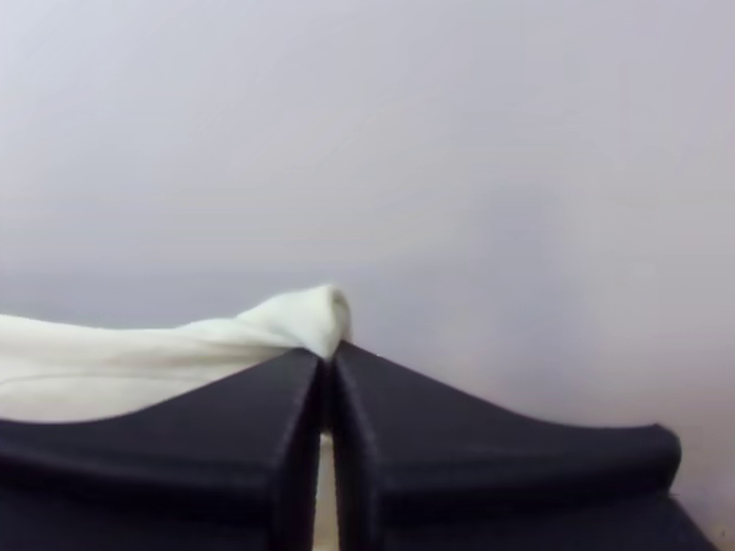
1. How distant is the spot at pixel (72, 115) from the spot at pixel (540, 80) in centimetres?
45.0
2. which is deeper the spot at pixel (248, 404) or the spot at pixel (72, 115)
spot at pixel (72, 115)
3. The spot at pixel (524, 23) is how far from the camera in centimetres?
33.2
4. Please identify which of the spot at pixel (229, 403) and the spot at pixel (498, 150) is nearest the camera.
spot at pixel (229, 403)
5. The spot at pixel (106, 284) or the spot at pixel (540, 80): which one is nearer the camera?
spot at pixel (540, 80)
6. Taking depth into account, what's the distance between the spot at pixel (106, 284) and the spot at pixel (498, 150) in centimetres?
45.6
